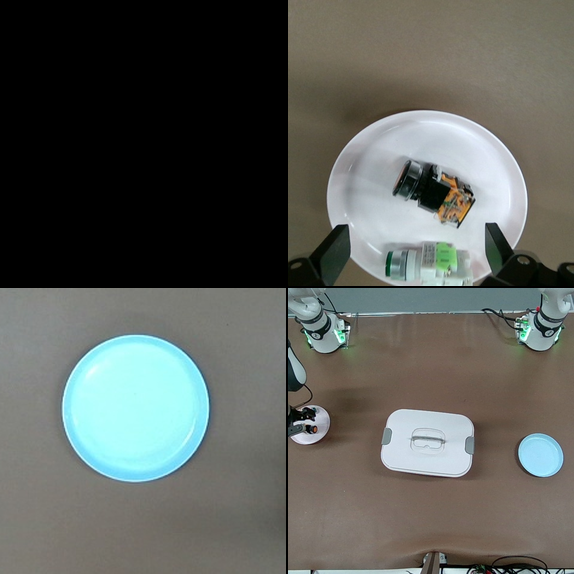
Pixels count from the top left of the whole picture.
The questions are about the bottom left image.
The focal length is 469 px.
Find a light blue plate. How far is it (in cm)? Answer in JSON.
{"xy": [135, 409], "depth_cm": 60.4}
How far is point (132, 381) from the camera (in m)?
0.599
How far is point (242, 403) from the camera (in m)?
0.605
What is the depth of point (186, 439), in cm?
60.2
